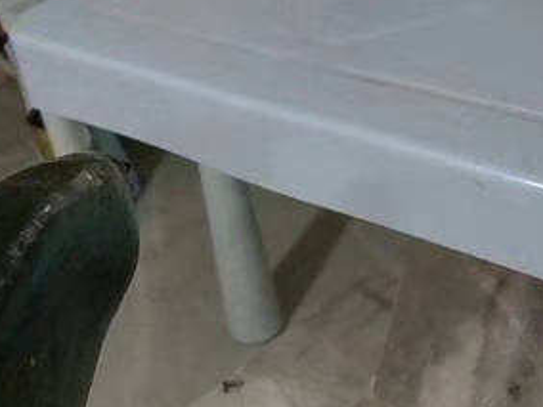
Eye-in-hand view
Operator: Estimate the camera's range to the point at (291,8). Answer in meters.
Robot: 0.360 m
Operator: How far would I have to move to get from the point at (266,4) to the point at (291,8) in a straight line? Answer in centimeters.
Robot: 1.5 cm
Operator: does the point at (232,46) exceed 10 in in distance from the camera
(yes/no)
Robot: Yes
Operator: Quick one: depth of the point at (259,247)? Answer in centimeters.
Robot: 111.8 cm
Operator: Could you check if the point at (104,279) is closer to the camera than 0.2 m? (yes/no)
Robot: Yes
